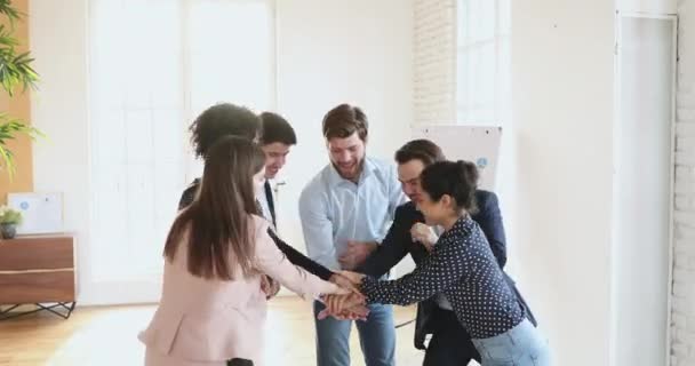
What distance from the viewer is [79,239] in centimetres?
668

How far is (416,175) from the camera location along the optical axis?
259 cm

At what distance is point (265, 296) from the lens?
211cm

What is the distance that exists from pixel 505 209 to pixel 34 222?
415cm

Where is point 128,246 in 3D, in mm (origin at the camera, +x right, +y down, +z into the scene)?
(-2042, 592, 6973)

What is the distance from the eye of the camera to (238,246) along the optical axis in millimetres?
1924

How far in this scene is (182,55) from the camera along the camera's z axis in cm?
689

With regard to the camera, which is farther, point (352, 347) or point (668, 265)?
point (352, 347)

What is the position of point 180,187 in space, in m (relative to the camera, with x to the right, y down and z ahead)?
(-1.57, 0.04, 6.99)

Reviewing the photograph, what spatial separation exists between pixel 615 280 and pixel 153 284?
4545 mm

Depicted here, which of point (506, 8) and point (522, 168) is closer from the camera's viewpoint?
point (522, 168)

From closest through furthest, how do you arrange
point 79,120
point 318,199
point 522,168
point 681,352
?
point 318,199 < point 681,352 < point 522,168 < point 79,120

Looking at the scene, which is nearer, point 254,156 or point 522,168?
point 254,156

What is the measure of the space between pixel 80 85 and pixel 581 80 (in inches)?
181

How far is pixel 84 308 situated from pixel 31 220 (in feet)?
2.98

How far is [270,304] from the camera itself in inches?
262

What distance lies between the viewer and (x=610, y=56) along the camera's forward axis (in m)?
3.43

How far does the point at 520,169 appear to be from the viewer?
4355mm

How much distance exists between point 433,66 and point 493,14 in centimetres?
118

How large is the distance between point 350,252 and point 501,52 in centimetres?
287

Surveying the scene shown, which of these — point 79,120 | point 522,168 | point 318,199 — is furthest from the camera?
point 79,120

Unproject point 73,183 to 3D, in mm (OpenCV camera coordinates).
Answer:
(-2434, 5, 6645)

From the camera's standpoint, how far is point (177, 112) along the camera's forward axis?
6949 millimetres
